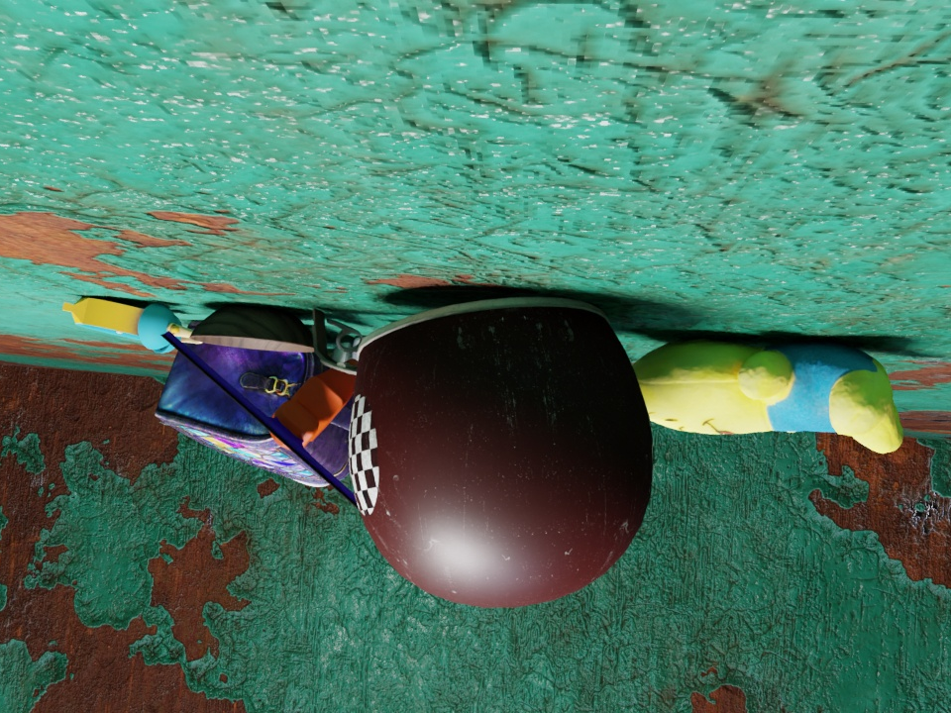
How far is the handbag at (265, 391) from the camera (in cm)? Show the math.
Opposite edges: (158, 401), (348, 472)
Real size ≈ 22.8 cm
Apparent size = sqrt((348 - 158)^2 + (472 - 401)^2) = 203 px
Focal length ≈ 910 px
Distance = focal length * real size / apparent size = 910 * 22.8 / 203 = 102.2 cm
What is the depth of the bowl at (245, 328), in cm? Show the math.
Opposite edges: (193, 328), (312, 341)
Real size ≈ 11.0 cm
Apparent size = sqrt((312 - 193)^2 + (341 - 328)^2) = 120 px
Distance = focal length * real size / apparent size = 910 * 11.0 / 120 = 83.4 cm
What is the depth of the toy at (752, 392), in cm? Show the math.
Opposite edges: (636, 375), (895, 404)
Real size ≈ 21.4 cm
Apparent size = sqrt((895 - 636)^2 + (404 - 375)^2) = 261 px
Distance = focal length * real size / apparent size = 910 * 21.4 / 261 = 74.6 cm
